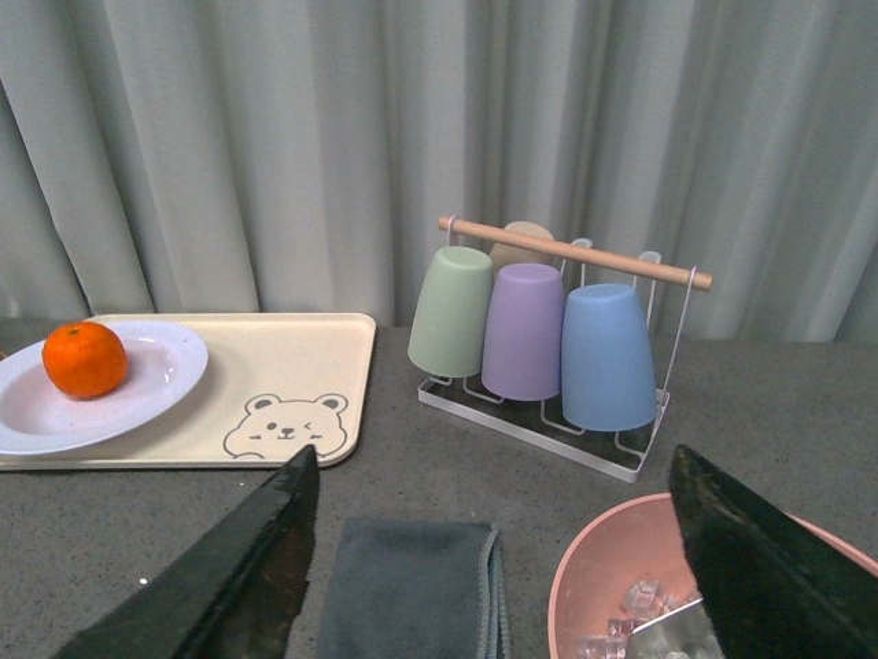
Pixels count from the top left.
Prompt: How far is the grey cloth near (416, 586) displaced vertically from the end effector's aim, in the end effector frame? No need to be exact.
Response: It's 267 mm down.

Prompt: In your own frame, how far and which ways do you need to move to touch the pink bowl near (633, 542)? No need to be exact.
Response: Travel 111 mm right, 209 mm down and 151 mm forward.

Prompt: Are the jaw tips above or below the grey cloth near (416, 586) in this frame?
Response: The jaw tips appear above the grey cloth near (416, 586) in the frame.

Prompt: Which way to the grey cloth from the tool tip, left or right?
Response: Hmm, left.

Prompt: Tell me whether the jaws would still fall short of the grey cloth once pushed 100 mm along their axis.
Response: Yes

